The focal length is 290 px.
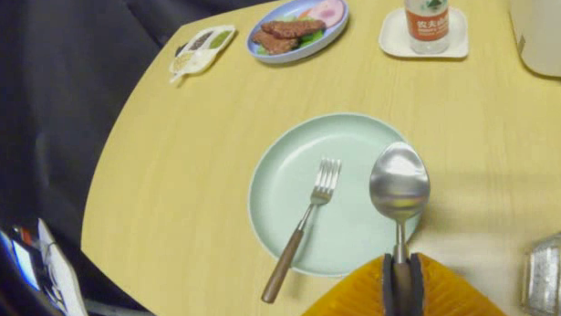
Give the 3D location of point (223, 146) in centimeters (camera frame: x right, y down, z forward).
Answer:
(-9.3, -1.8, 46.0)

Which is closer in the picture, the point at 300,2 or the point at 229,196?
the point at 229,196

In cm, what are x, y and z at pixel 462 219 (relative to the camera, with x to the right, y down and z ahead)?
(17.7, 7.8, 25.1)

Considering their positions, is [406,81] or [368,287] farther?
[406,81]

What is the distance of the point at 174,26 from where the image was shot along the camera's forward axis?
0.948m

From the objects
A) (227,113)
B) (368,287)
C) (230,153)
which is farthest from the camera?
(227,113)

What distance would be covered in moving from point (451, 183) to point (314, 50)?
32.6 centimetres

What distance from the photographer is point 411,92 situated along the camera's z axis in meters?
0.353

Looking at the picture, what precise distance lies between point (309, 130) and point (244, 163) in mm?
116

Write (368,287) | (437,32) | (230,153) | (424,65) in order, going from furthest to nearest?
(230,153)
(424,65)
(437,32)
(368,287)

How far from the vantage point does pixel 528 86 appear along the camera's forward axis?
0.886 ft

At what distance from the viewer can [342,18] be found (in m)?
0.471

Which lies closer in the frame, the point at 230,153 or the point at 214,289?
the point at 214,289

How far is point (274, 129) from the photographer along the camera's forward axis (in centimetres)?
42.8

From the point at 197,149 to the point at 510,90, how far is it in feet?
1.597

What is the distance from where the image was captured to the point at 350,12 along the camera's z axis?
1.651ft

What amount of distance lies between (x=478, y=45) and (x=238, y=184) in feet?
1.400

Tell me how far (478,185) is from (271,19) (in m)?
0.531

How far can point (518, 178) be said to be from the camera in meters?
0.236

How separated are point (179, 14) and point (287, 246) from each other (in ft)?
3.171

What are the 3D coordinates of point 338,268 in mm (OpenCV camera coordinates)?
(50, 133, 285)

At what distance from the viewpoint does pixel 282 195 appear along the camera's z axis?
36.2cm

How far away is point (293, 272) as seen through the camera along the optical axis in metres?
0.316
